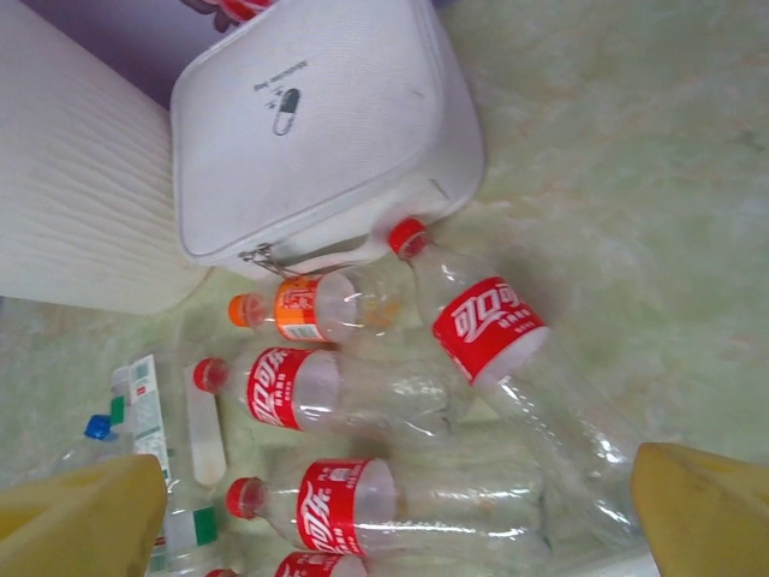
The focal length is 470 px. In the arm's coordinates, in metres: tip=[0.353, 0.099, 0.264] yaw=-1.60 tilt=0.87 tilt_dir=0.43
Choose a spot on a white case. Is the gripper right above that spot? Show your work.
White case: pixel (327, 123)
Going straight down, the gripper lands at: (576, 449)
Offset right in the image: about -0.130 m
Offset up in the image: about 0.233 m
Image right, in the arm's axes = (cos(yaw), sin(yaw)) = (cos(-1.60), sin(-1.60)) = (-0.029, -1.000)
Image up, in the arm's axes = (-sin(yaw), cos(yaw)) = (1.000, -0.029)
Move = offset right * image right + offset up * image up = -0.130 * (-0.029, -1.000) + 0.233 * (1.000, -0.029) = (0.237, 0.123) m
Goal = tip + move = (0.353, 0.099) + (0.237, 0.123) = (0.590, 0.222) m
Length of the move = sqrt(0.237^2 + 0.123^2) = 0.267 m
Lined up (within 0.02 m)? 0.267 >= 0.02, so no
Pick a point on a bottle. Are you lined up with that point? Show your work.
Bottle: pixel (493, 335)
Going straight down, the gripper lands at: (576, 449)
Offset right in the image: about -0.030 m
Offset up in the image: about 0.066 m
Image right, in the arm's axes = (cos(yaw), sin(yaw)) = (cos(-1.60), sin(-1.60)) = (-0.029, -1.000)
Image up, in the arm's axes = (-sin(yaw), cos(yaw)) = (1.000, -0.029)
Move = offset right * image right + offset up * image up = -0.030 * (-0.029, -1.000) + 0.066 * (1.000, -0.029) = (0.067, 0.028) m
Goal = tip + move = (0.353, 0.099) + (0.067, 0.028) = (0.420, 0.127) m
Length of the move = sqrt(0.067^2 + 0.028^2) = 0.073 m
Lined up (within 0.02 m)? 0.073 >= 0.02, so no
